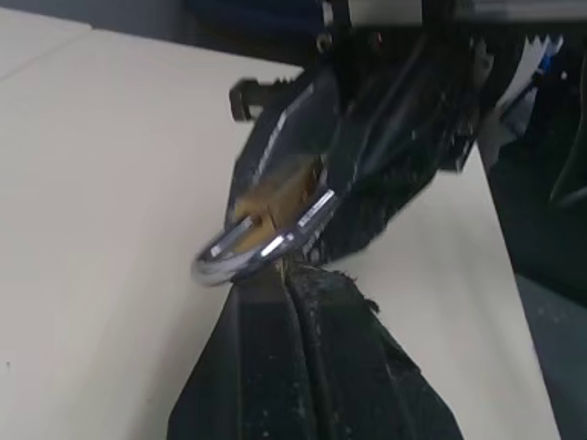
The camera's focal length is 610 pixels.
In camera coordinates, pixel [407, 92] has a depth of 13.2 cm.
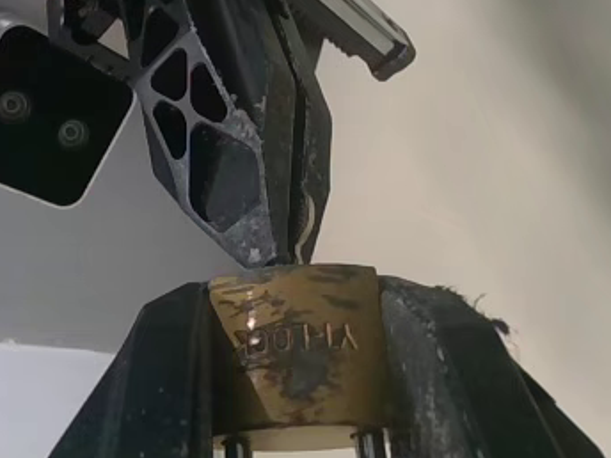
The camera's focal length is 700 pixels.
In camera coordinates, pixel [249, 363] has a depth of 8.9 cm.
